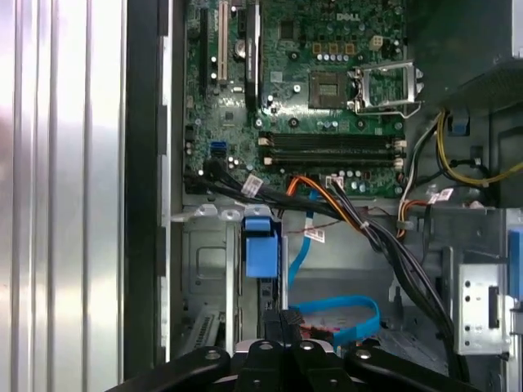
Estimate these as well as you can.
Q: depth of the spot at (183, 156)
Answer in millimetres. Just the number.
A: 350
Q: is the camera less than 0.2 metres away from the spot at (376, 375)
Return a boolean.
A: True
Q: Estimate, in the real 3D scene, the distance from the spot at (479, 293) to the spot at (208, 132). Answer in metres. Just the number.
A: 0.282
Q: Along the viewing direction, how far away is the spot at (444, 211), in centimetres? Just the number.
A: 27.9
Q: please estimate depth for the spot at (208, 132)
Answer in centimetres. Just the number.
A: 35.3
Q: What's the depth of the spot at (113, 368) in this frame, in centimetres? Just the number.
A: 36.7
